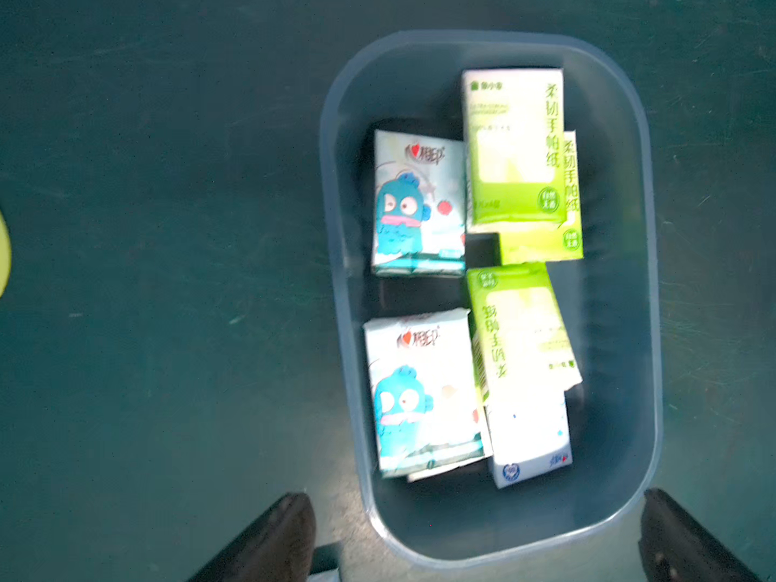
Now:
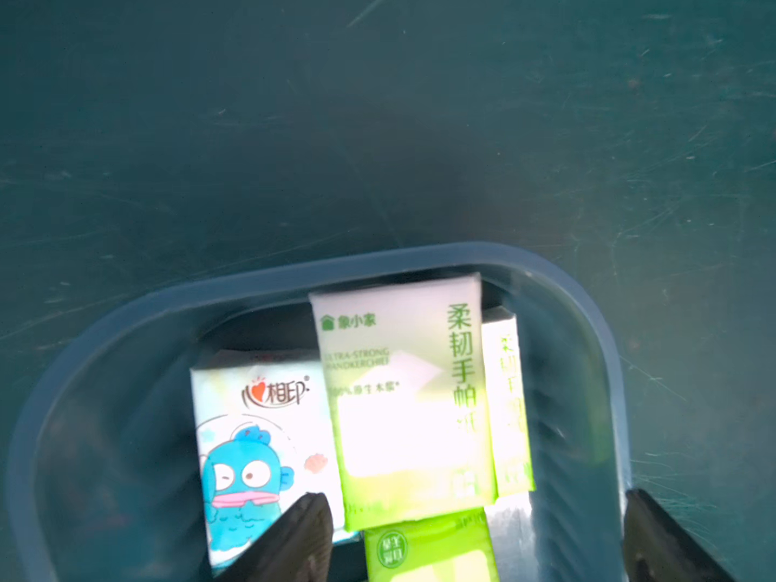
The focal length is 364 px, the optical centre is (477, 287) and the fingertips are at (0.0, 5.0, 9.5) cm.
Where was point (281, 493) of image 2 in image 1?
[422, 222]
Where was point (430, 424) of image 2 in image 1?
[531, 155]
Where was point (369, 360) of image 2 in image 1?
[497, 110]
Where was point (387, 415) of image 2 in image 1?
[505, 146]
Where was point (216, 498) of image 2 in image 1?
[383, 217]
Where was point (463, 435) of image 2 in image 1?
[549, 166]
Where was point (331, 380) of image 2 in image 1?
[475, 121]
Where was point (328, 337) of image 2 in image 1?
[474, 94]
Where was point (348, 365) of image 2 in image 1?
[485, 112]
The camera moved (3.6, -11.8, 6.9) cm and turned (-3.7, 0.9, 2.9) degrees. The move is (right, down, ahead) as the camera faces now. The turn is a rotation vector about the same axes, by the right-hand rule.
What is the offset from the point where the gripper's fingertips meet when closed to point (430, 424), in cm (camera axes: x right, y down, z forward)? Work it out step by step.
Match in image 1: (531, 155)
Lens distortion: small
With the camera's turn undone = (531, 155) rotated by (3.7, -0.9, -2.9) degrees = (519, 126)
Parallax in y = 126 - 424 = -298 px
Pixels from centre = 126 - 287 = -161 px
Depth = (focal length * move down - pixels from centre * move ahead) / parallax = (364 * (-11.8) - (-161) * 6.9) / (-298) = (-4295.2 - (-1110.9)) / (-298) = -3184.3 / (-298) = 10.7 cm
Right of the camera ≈ -1.4 cm
Down from the camera ≈ 3.8 cm
Offset = (right, down, depth) - fingertips = (-1.4, 3.8, 10.7) - (0.0, 5.0, 9.5) = (-1.4, -1.2, 1.2) cm
Between the fingers? no
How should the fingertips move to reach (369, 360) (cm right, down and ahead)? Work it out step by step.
Match in image 1: (497, 110)
Lens distortion: small, but non-square pixels can throw off triangulation
Depth by eye ≈ 11.2 cm
Right of the camera = (x - centre x) * depth / focal length = (369 - 477) * 11.2 / 364 = -3.3 cm
Down from the camera = (y - centre y) * depth / focal length = (360 - 287) * 11.2 / 364 = 2.2 cm
Offset = (right, down, depth) - fingertips = (-3.3, 2.2, 11.2) - (0.0, 5.0, 9.5) = (-3.3, -2.8, 1.7) cm
Between the fingers? no
